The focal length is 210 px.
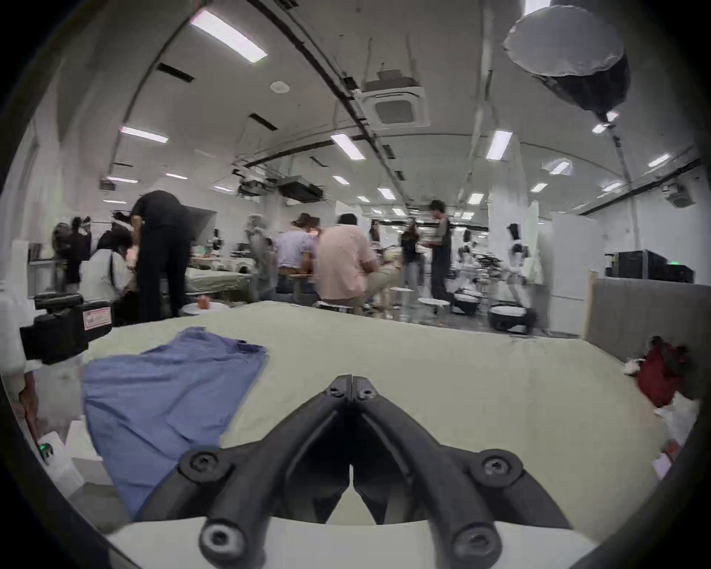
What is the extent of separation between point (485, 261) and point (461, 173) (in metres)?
5.076

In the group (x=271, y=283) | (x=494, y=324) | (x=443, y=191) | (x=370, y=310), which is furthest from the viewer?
(x=443, y=191)

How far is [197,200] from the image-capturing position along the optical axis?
16.616ft

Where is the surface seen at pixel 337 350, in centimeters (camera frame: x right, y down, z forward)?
(-5.8, 21.1, 64.9)

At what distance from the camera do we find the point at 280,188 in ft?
20.646

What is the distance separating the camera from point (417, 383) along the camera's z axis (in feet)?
1.544

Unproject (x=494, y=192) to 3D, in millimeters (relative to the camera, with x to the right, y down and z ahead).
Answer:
(3875, -2559, 4665)

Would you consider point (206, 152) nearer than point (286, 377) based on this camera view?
No

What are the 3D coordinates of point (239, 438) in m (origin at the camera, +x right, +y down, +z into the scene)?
(-0.182, 0.241, 0.242)

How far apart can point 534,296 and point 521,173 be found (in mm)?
4010

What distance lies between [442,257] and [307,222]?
5.515ft

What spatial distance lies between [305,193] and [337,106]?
10.406ft

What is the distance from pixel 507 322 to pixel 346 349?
2645mm

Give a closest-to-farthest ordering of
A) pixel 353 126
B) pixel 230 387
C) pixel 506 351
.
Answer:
pixel 230 387
pixel 506 351
pixel 353 126

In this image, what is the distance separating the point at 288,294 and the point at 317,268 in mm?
457

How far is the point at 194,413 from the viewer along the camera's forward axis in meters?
0.261

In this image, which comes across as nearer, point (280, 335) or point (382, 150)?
point (280, 335)

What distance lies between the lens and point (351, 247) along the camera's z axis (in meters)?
1.512

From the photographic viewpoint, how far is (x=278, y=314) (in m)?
1.036

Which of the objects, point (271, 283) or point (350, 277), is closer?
point (350, 277)

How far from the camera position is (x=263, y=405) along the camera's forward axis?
0.340 metres

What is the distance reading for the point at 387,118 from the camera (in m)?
2.729

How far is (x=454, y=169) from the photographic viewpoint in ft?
19.807
